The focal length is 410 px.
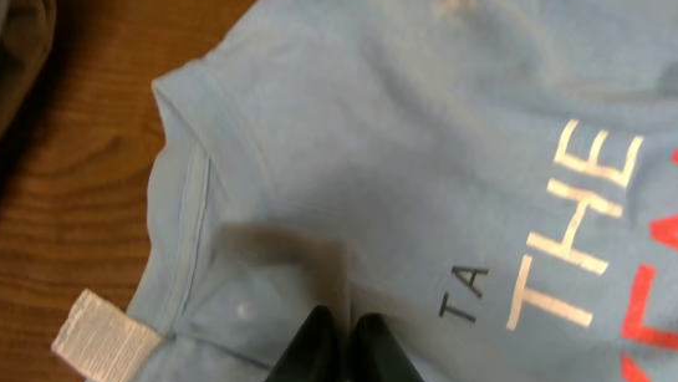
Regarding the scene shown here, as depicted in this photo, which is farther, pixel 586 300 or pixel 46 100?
pixel 46 100

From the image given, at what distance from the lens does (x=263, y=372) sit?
160 millimetres

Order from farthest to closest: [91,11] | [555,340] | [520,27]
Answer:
[91,11] > [520,27] > [555,340]

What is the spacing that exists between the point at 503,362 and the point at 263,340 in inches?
3.77

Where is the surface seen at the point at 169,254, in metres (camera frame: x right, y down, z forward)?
(-0.072, 0.027, 0.174)

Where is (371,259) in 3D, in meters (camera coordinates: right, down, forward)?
(0.014, 0.028, 0.168)

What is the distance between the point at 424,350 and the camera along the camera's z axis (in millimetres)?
161

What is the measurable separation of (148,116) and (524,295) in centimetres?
18.4

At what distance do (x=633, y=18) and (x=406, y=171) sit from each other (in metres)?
0.130

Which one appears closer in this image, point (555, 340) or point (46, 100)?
point (555, 340)

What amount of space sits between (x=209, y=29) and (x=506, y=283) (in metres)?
0.179

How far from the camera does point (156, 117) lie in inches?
7.48

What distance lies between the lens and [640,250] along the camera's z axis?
0.162 metres

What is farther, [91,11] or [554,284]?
[91,11]

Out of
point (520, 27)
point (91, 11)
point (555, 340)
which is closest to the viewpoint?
point (555, 340)

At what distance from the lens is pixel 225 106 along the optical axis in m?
0.183

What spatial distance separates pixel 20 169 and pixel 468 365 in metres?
0.216

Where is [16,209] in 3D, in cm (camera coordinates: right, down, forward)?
(-14.6, 0.8, 18.5)

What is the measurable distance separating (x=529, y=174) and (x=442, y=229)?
0.044 meters

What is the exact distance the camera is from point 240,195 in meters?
0.176

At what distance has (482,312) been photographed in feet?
0.532

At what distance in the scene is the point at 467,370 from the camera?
0.159m

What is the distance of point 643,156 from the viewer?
167 millimetres
